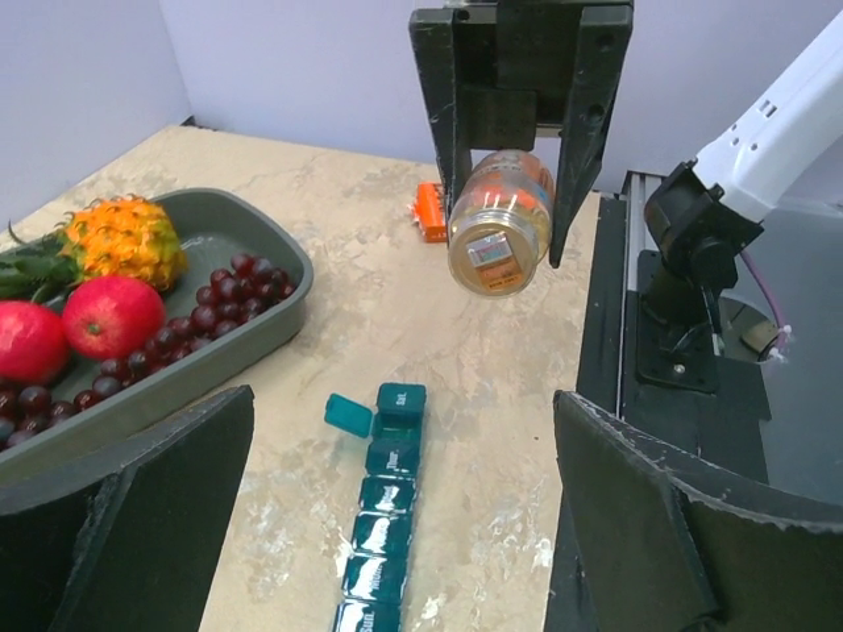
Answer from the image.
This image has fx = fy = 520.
Question: Q: lateral offset of the organiser near <378, 527> from the end effector's fingertips. [inches] No need to be exact.
Answer: I'd say 1 inch left.

Question: I want to know how far the bottle near <498, 224> is from the camera. [inches] No need to be exact.
Answer: The camera is 9 inches from the bottle near <498, 224>.

Question: Need depth of the organiser near <378, 527> from the camera. [inches] No need to be exact.
Answer: Somewhere near 14 inches.

